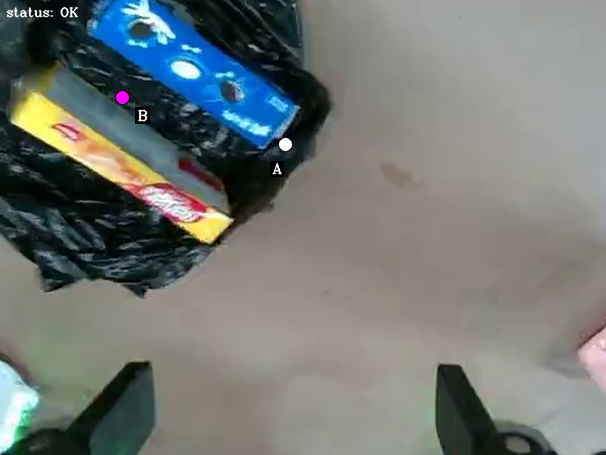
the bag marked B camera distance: 18.4 in
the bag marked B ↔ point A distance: 6.5 in
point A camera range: 19.3 in
